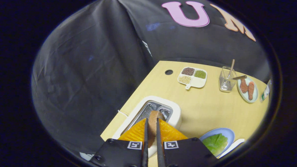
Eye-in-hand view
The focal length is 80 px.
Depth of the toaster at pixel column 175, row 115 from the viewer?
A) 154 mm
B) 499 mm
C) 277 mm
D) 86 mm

A) 154 mm

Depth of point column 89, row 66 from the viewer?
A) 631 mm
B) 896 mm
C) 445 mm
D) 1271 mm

C) 445 mm

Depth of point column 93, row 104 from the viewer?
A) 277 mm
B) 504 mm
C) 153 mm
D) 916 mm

B) 504 mm

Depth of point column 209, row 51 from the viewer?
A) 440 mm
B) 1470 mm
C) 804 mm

A) 440 mm

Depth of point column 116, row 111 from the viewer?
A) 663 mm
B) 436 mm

A) 663 mm

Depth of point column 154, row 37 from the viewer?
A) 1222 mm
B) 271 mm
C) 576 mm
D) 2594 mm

C) 576 mm

